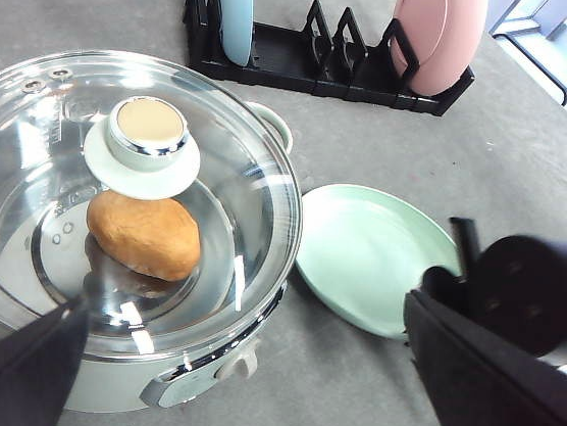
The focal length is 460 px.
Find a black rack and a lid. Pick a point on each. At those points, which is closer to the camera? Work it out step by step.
Black rack: at (314, 61), depth ~ 66.4 cm
Lid: at (8, 186), depth ~ 35.2 cm
Depths: 35.2 < 66.4
Closer: lid
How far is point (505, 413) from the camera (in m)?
0.08
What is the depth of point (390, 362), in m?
0.46
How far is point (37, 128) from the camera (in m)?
0.35
